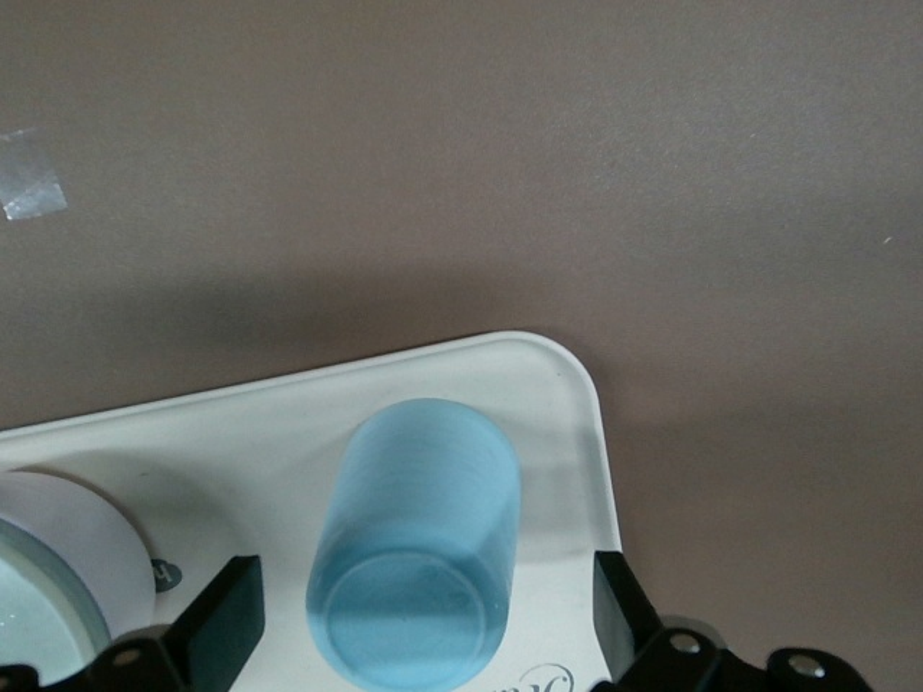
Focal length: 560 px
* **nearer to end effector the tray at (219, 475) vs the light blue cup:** the light blue cup
